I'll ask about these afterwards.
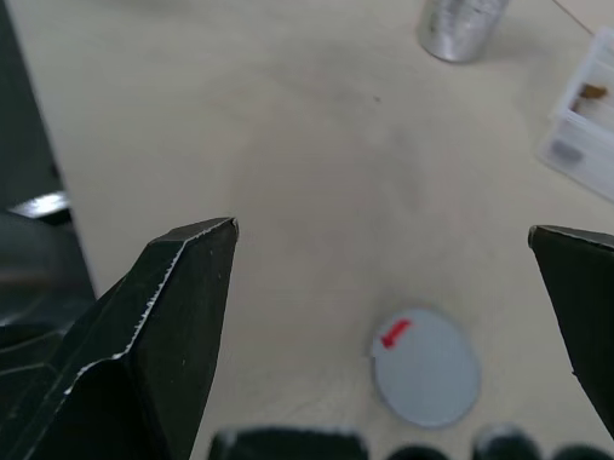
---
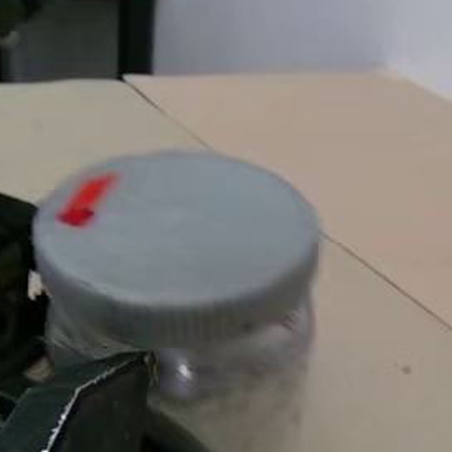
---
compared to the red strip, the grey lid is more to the right in this shot.
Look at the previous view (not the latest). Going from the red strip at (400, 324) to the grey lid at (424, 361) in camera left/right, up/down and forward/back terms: 11 mm to the right, 15 mm down and 9 mm back.
